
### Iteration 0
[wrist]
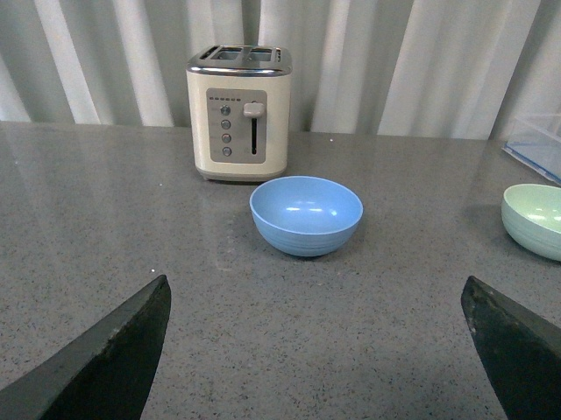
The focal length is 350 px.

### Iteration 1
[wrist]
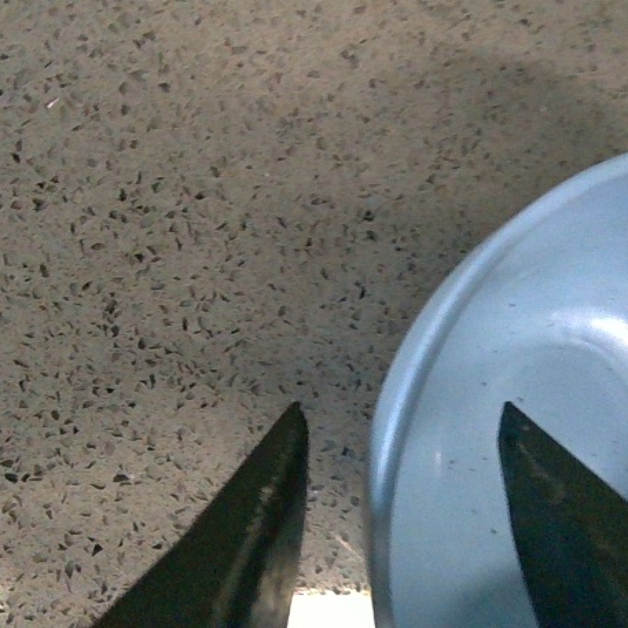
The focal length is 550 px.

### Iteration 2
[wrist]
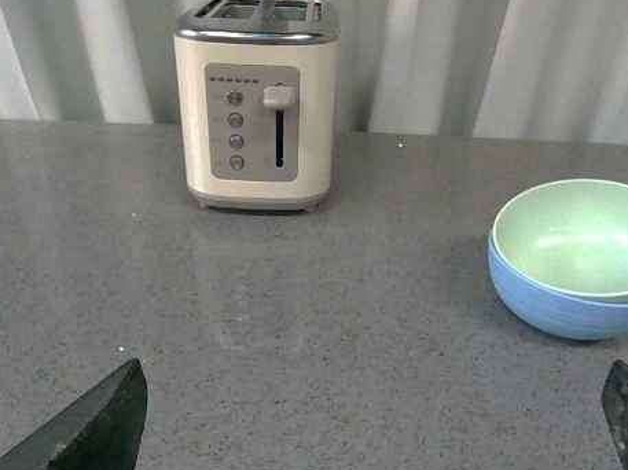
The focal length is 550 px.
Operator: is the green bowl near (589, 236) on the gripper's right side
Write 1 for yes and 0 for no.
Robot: 1
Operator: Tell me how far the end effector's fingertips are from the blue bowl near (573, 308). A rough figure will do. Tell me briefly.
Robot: Something like 308 mm.
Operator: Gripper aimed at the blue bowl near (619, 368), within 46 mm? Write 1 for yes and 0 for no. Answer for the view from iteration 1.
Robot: 0
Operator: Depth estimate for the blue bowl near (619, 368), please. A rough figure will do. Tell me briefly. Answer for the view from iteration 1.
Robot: It's 145 mm away.
